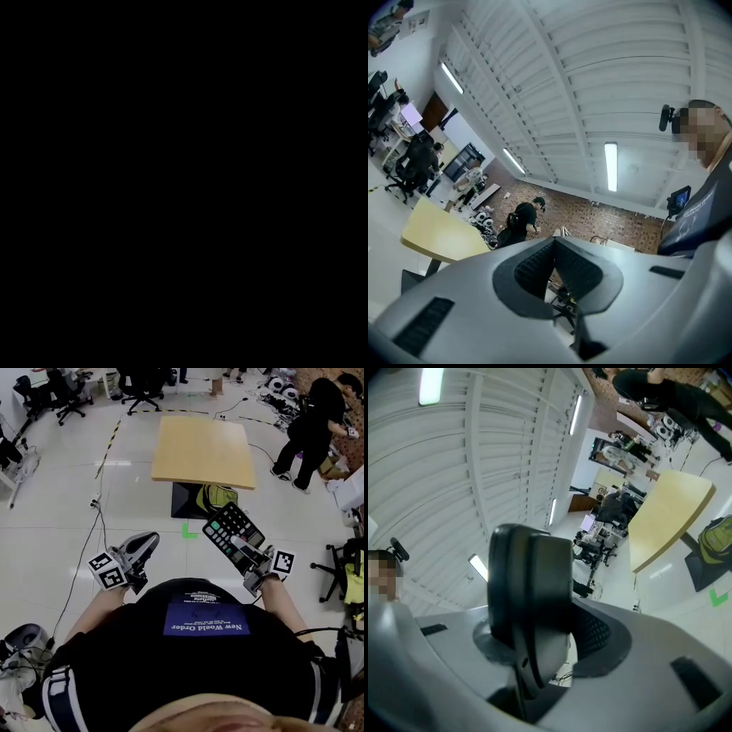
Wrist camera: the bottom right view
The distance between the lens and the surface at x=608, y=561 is 2.99m.
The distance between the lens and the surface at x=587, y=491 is 6.47m.
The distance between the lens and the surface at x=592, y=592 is 2.72m.
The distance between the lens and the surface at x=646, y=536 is 0.51m.
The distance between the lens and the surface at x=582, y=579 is 3.68m.
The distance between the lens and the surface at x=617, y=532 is 2.71m.
